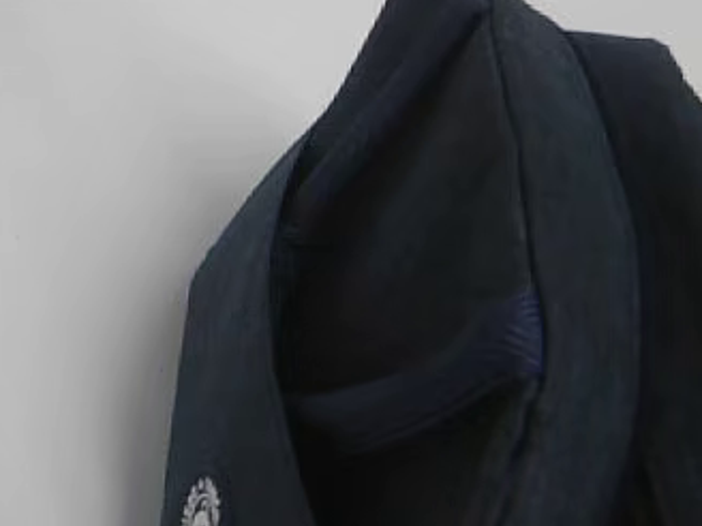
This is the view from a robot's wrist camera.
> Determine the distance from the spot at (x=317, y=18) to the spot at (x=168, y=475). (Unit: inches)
11.6 in
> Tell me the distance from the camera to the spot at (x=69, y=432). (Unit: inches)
15.5 in
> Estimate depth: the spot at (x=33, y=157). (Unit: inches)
18.3 in
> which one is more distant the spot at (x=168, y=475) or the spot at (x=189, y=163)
the spot at (x=189, y=163)
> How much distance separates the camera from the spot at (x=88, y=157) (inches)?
18.7 in
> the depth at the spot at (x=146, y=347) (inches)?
16.7 in
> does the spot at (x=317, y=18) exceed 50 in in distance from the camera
no
